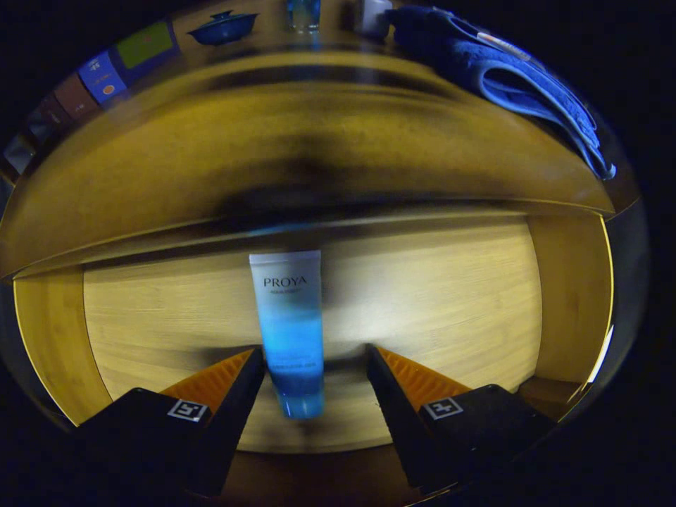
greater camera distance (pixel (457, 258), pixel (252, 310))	Pixel (457, 258).
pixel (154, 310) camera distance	132mm.
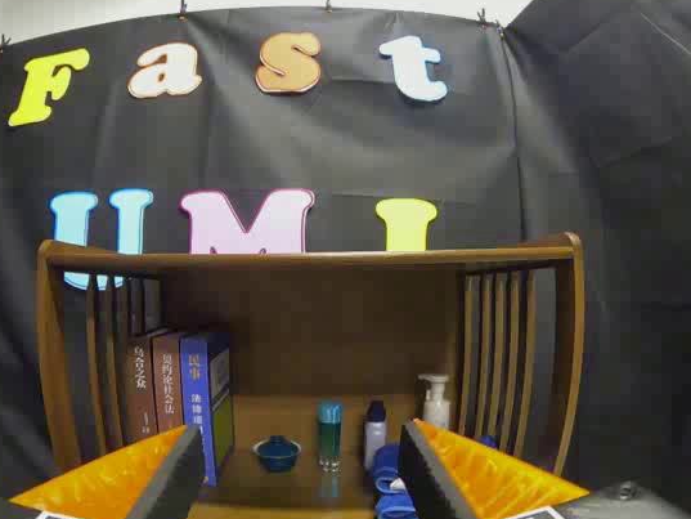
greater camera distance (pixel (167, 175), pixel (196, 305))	Pixel (167, 175).
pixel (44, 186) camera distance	945mm.
